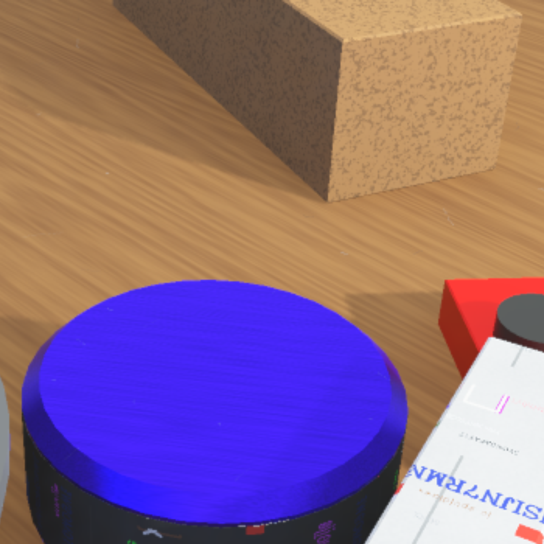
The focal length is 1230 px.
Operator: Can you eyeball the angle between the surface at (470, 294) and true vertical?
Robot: 90 deg
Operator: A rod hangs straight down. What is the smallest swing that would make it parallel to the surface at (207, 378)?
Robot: 90 deg
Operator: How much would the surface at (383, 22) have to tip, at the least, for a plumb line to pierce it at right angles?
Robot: 0 deg
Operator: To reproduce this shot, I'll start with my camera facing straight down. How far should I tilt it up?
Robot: 58 deg
